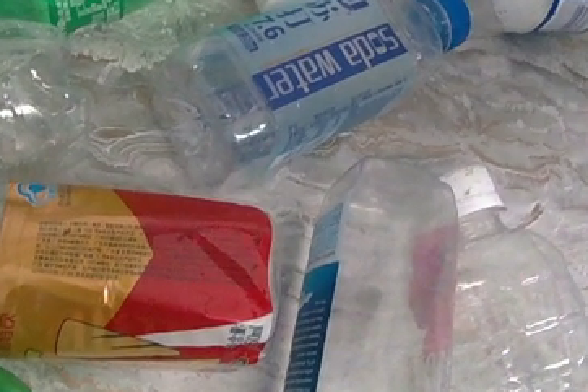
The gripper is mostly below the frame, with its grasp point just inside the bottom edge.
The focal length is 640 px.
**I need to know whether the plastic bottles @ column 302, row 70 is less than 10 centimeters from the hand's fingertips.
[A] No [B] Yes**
A

